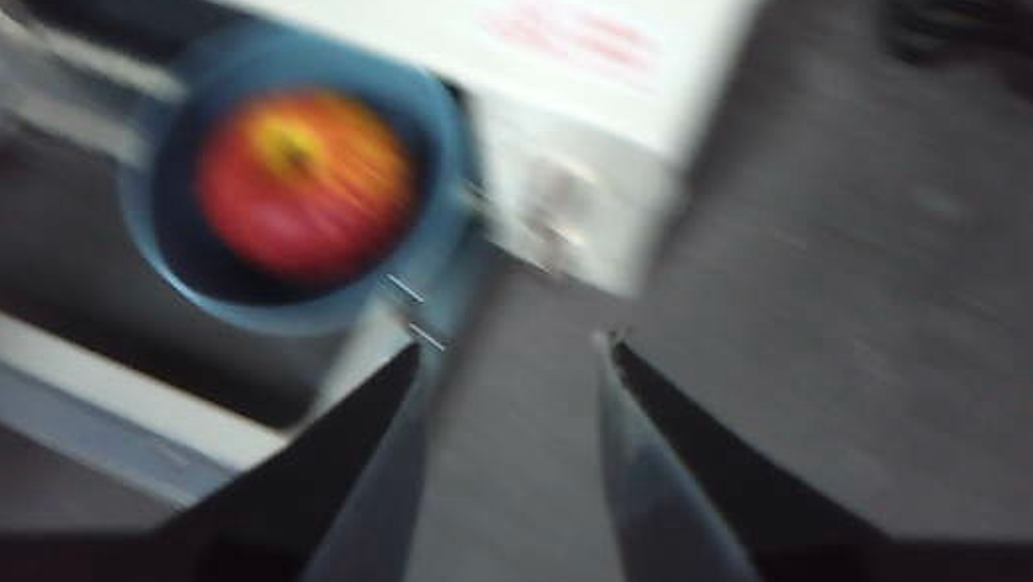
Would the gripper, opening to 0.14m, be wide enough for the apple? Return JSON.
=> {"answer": true}
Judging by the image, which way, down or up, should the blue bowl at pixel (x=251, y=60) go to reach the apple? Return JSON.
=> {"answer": "down"}
